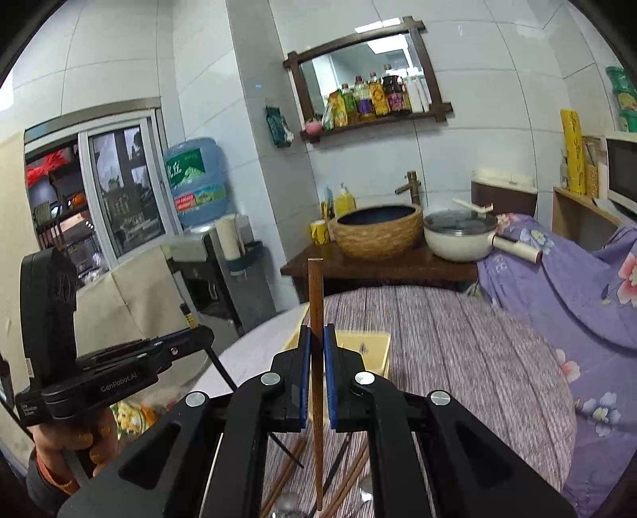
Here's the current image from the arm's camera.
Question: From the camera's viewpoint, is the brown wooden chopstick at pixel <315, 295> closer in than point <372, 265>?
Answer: Yes

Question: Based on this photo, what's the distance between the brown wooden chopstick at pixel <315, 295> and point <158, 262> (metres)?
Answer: 1.196 m

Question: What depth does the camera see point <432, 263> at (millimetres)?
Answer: 780 mm

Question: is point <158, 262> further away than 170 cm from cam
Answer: No

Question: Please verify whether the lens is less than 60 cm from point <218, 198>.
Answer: No

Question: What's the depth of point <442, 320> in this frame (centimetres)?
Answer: 51.2 cm

